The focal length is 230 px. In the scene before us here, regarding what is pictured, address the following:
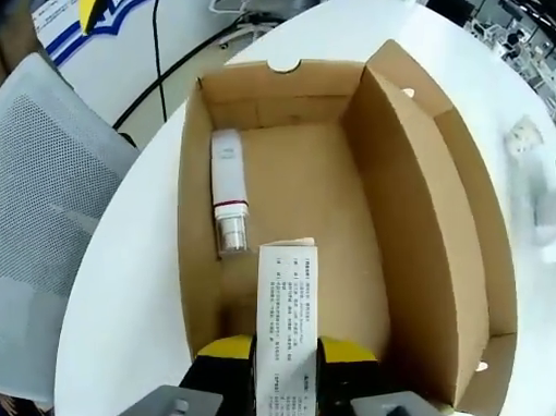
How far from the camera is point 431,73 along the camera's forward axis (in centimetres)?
33.0

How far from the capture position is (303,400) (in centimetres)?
7.2

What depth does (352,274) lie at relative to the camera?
0.190 m

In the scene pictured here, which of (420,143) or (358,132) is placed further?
(358,132)

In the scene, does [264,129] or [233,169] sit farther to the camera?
[264,129]

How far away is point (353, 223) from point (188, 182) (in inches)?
5.86

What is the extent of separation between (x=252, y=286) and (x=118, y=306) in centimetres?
14.4

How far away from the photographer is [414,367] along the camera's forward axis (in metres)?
0.126

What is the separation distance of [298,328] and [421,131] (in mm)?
192

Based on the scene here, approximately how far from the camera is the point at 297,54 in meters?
0.313

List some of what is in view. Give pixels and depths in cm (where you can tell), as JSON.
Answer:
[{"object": "grey mesh chair", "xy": [8, 233]}, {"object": "white tube", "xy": [226, 195], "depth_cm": 18.4}, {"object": "small white carton", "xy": [288, 330], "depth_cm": 8.8}]

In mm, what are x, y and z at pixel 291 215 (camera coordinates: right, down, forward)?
(12, 6, 209)

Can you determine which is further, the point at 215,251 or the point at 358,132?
the point at 358,132

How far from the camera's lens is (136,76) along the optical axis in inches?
46.87

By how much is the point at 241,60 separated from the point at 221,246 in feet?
0.959

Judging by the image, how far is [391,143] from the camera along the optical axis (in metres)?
0.162

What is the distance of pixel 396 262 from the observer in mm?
171

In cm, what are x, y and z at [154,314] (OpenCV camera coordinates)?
(-11.7, 9.6, 17.6)
